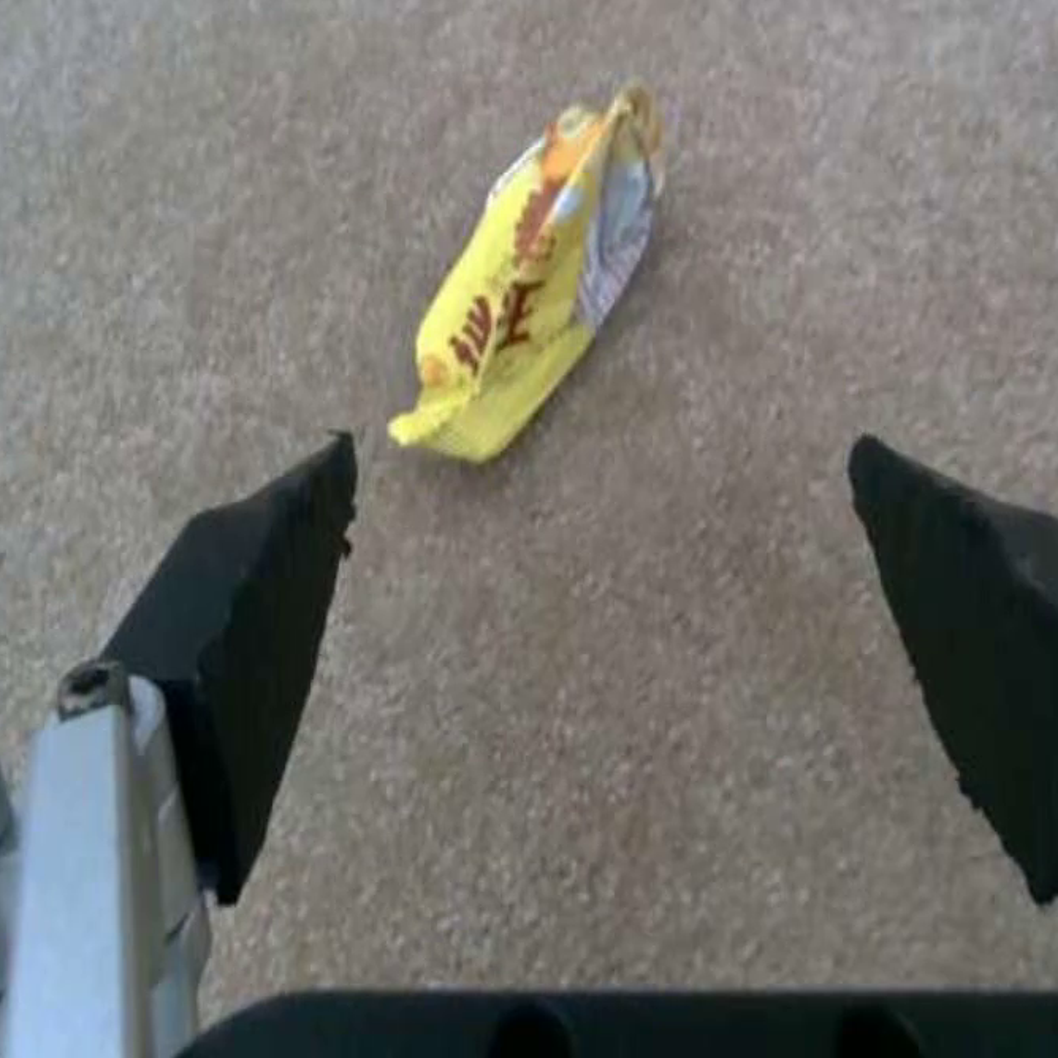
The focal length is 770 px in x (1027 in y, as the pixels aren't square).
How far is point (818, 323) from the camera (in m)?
0.23
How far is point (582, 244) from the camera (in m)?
0.23
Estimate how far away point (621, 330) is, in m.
0.24
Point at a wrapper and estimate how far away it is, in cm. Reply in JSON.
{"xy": [534, 284], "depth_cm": 22.0}
